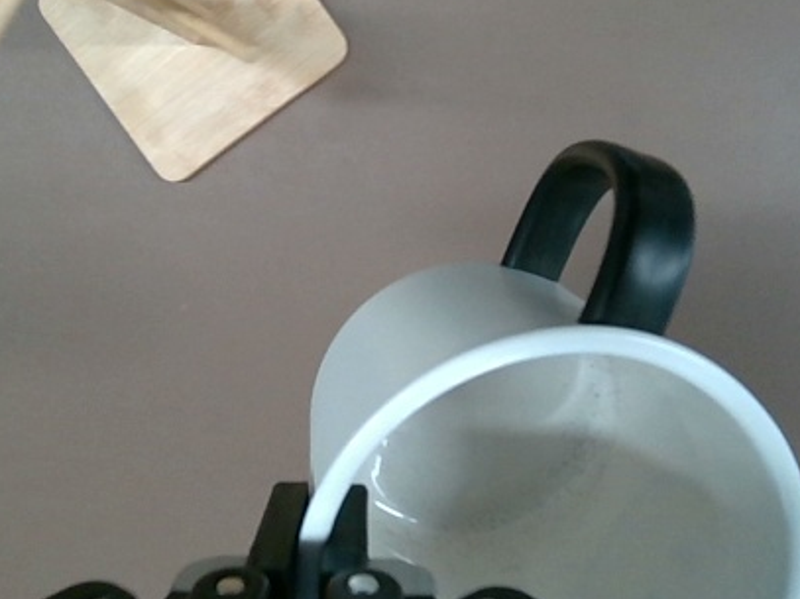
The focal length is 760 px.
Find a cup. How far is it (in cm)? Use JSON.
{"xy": [539, 444], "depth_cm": 20.3}
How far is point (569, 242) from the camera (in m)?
0.175
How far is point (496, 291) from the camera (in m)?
0.151
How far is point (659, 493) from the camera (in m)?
0.175
